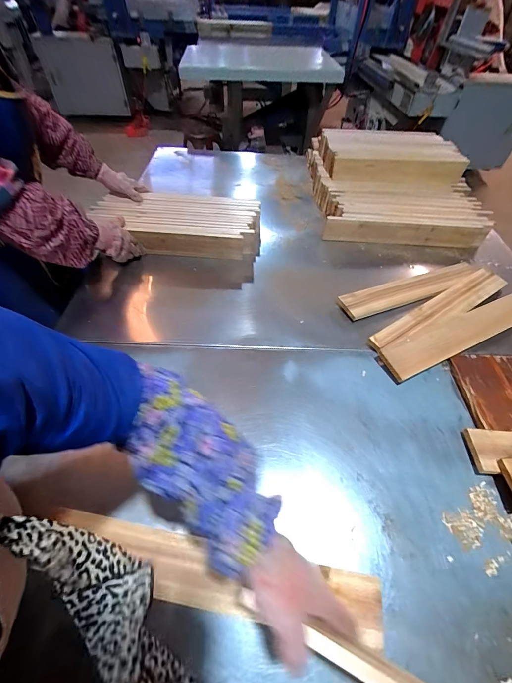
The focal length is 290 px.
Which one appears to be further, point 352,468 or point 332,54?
point 332,54

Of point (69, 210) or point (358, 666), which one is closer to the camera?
point (358, 666)

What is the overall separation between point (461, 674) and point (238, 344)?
24.09 inches

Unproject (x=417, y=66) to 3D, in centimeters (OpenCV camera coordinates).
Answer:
(97.3, -165.6, 176.1)

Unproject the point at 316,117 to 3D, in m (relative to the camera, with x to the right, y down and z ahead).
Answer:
(0.317, -1.171, 1.528)

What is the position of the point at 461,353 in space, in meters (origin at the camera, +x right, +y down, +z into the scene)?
(0.477, 0.028, 0.678)

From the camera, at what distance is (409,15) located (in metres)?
1.713

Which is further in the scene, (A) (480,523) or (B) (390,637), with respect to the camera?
(A) (480,523)

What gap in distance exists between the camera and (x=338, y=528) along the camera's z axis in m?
0.479

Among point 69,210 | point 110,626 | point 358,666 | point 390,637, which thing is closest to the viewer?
point 110,626

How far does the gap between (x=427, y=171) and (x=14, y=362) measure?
4.010 ft

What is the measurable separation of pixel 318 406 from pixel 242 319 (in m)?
0.288

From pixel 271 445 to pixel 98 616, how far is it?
0.366 meters

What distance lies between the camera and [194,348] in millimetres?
674

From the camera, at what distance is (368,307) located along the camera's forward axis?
2.479 ft

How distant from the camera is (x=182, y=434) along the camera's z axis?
330 mm

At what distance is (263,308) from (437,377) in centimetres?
43.4

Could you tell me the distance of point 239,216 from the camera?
0.893 meters

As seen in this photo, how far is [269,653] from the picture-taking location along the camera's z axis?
0.392 meters

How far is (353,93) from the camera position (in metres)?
2.007

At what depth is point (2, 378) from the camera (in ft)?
0.547

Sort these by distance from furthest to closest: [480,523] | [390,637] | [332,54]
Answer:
[332,54] → [480,523] → [390,637]

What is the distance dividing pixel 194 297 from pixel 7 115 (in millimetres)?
480
